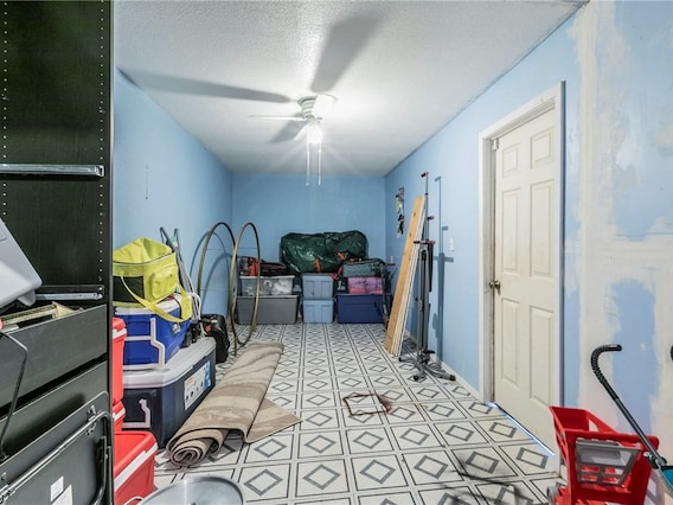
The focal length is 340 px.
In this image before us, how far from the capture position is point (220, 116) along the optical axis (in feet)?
10.5

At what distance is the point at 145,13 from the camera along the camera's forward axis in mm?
1765

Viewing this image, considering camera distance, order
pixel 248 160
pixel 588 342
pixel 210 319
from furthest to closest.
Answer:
pixel 248 160 → pixel 210 319 → pixel 588 342

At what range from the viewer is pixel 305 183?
6229 millimetres

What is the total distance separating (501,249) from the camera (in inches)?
98.2

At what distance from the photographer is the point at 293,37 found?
1.94 metres

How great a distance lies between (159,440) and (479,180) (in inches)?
111

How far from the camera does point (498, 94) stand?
7.79 ft

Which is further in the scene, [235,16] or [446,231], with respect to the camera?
[446,231]

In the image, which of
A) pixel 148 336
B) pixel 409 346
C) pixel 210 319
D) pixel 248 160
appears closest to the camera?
pixel 148 336

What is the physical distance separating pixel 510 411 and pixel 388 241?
12.8 feet

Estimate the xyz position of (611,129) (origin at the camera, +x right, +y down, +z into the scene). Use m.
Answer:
(1.22, -0.54, 1.44)

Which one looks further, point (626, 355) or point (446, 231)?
point (446, 231)

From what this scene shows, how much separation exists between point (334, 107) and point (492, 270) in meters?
1.90

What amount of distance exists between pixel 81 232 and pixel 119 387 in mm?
770

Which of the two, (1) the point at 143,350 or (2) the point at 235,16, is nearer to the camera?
(2) the point at 235,16

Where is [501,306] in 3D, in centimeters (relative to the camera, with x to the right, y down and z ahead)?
(126, 41, 251)

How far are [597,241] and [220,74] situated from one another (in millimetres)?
2514

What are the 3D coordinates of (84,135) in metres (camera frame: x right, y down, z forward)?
(-0.87, -0.40, 1.21)

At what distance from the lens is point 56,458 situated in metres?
0.86

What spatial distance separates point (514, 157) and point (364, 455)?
2192 millimetres

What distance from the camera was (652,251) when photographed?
1.27 meters

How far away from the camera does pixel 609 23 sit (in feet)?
4.72
